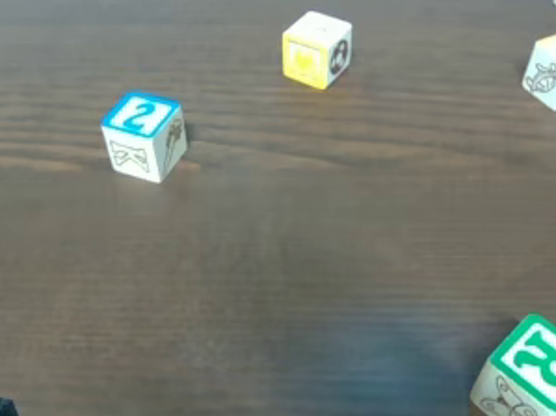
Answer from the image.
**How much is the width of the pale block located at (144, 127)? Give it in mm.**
39

